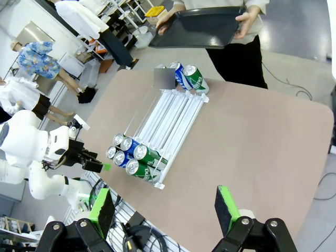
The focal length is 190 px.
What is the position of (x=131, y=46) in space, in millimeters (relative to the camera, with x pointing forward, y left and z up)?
(2948, 621, 1410)

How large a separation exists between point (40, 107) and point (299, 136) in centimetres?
306.5

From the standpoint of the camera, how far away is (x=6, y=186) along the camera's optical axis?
2.951 metres

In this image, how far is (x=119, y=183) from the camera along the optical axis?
0.772 metres

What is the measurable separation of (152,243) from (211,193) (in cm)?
39.2

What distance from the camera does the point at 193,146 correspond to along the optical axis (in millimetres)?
663

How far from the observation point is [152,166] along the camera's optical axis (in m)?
0.623

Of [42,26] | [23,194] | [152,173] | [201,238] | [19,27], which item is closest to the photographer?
[201,238]

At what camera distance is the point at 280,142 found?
0.510 m

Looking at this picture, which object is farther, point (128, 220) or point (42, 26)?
point (42, 26)

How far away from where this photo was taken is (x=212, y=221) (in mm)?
519

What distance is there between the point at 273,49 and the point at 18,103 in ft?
10.986

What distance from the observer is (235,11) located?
0.585 metres

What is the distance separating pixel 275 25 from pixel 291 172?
208.7 centimetres

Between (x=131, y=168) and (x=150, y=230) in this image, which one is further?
(x=150, y=230)

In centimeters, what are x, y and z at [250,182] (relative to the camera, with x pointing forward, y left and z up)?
(51.1, -24.4, -15.2)

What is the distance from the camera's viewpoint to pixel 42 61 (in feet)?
7.204
